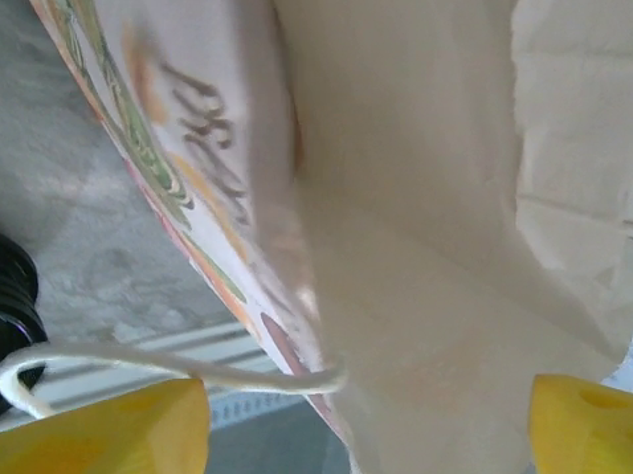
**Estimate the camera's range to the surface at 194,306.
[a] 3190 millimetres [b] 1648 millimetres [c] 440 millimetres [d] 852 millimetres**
c

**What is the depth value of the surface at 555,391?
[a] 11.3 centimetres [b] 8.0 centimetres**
b

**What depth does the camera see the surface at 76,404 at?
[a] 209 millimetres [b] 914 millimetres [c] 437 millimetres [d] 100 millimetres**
c

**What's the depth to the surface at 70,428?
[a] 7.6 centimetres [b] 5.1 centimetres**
a

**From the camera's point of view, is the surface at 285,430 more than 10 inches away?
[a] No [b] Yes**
b

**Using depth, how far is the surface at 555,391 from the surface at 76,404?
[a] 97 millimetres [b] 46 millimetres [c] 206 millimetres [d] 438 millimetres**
d

